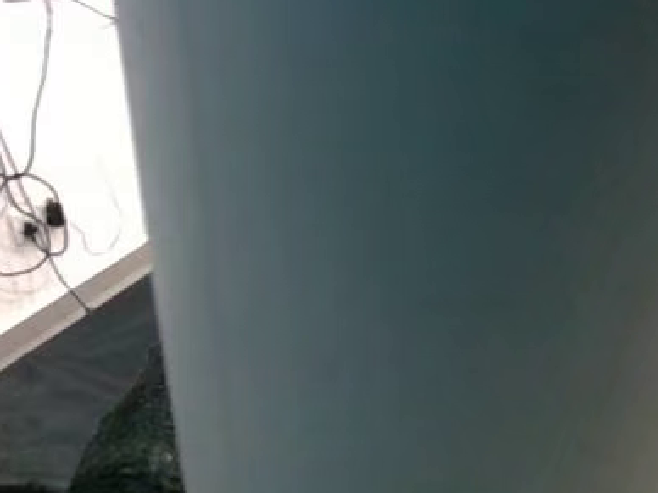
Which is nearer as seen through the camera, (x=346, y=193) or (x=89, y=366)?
(x=346, y=193)

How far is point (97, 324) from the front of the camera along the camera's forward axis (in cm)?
49.4

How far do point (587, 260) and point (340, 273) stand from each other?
0.02 meters

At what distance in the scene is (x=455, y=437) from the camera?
0.05 meters

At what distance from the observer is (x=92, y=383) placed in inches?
17.17

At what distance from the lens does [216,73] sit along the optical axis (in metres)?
0.05

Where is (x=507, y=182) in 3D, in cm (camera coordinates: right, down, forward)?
(1.2, -0.4, 4.6)

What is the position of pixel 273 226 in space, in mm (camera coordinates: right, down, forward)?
(-4, -2, 51)

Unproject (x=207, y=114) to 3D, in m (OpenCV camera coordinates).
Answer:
(-0.009, -0.010, 0.050)

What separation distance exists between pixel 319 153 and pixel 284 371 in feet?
0.06

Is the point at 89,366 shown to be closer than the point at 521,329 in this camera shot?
No

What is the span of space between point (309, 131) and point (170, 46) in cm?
1.3

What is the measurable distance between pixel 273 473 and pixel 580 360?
2.7 cm

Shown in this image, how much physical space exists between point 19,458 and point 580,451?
39.0 centimetres

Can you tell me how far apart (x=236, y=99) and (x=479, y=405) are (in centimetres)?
2.9

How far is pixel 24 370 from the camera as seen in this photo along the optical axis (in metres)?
0.45

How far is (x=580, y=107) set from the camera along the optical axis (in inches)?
1.71

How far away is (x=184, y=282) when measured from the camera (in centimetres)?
5.8

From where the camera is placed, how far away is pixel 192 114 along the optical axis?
0.168 feet

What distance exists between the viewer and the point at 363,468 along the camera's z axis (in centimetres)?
5.6
